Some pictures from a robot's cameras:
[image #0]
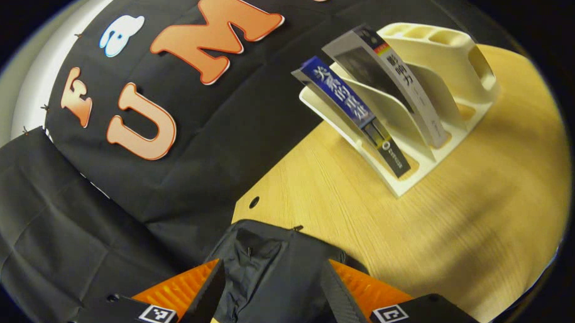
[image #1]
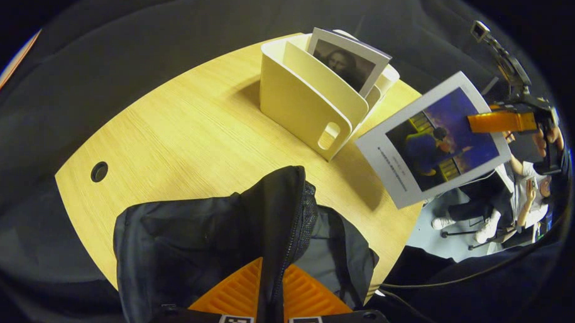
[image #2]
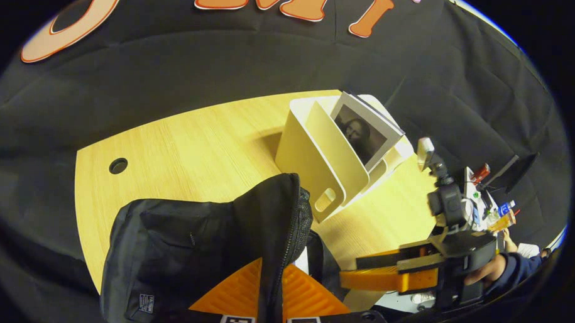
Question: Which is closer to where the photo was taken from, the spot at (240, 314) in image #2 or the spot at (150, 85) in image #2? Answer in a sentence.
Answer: Comparing the spot at (240, 314) in image #2 and the spot at (150, 85) in image #2, the smaller distance from the camera belongs to the spot at (240, 314) in image #2.

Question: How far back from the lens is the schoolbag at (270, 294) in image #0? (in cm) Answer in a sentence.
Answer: The range from the camera to the schoolbag at (270, 294) in image #0 is 27.3 cm.

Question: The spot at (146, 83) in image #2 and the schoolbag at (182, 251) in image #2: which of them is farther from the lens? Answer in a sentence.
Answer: Of the pair the spot at (146, 83) in image #2 and the schoolbag at (182, 251) in image #2, the one farther out is the spot at (146, 83) in image #2.

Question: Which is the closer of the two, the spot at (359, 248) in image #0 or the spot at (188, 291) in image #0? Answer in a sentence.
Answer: For the spot at (359, 248) in image #0 versus the spot at (188, 291) in image #0, closer to the camera is the spot at (188, 291) in image #0.

